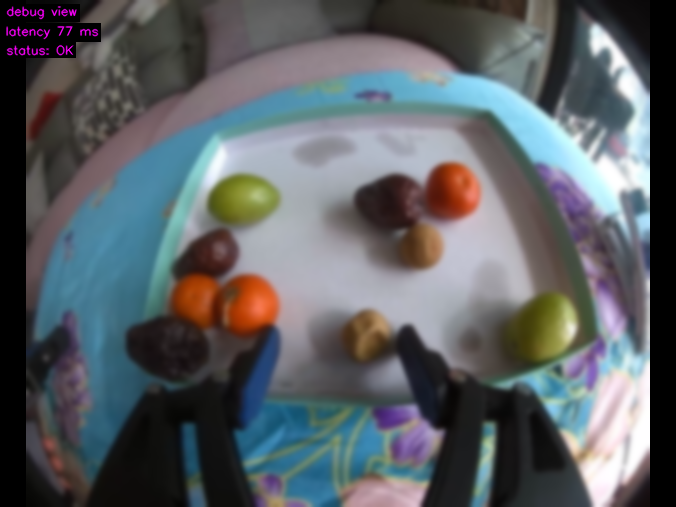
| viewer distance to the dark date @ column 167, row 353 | 9.1 centimetres |
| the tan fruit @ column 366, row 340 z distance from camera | 11.0 centimetres |
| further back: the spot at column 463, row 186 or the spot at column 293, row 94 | The spot at column 293, row 94 |
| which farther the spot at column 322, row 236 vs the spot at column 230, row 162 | The spot at column 230, row 162 |
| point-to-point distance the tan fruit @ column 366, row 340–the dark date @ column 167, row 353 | 10.0 centimetres |
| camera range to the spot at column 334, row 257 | 15.2 centimetres |
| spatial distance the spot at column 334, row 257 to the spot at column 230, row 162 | 16.5 centimetres |
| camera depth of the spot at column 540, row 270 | 12.8 centimetres |
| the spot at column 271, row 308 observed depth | 12.3 centimetres |
